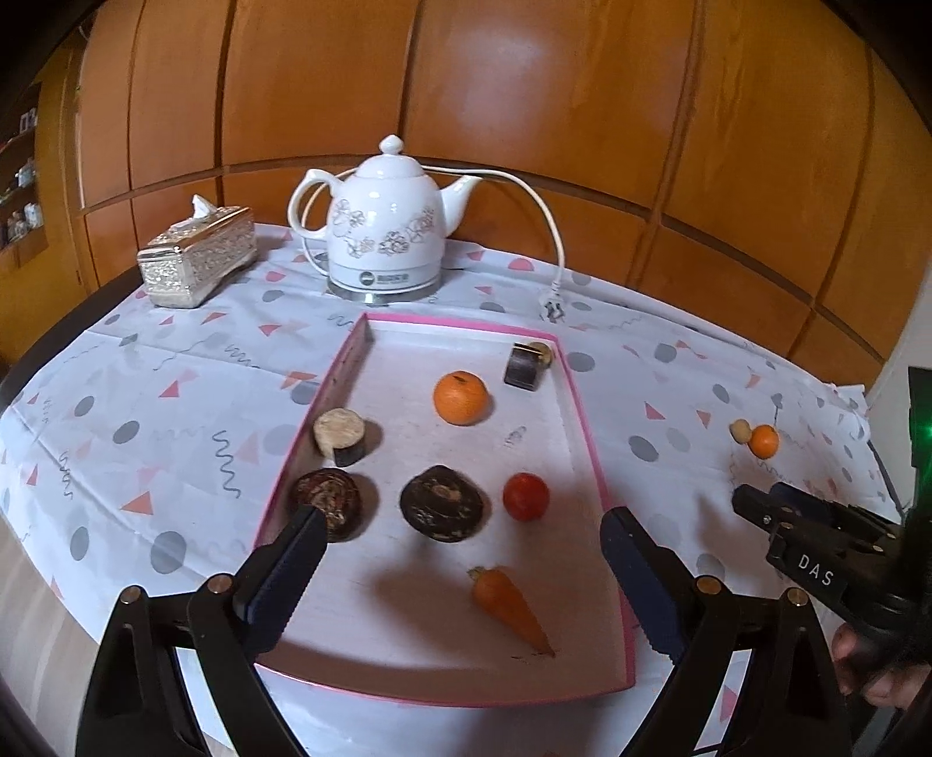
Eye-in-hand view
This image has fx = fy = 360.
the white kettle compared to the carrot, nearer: carrot
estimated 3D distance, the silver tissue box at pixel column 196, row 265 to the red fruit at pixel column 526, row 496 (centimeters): 47.7
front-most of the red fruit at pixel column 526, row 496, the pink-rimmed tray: red fruit
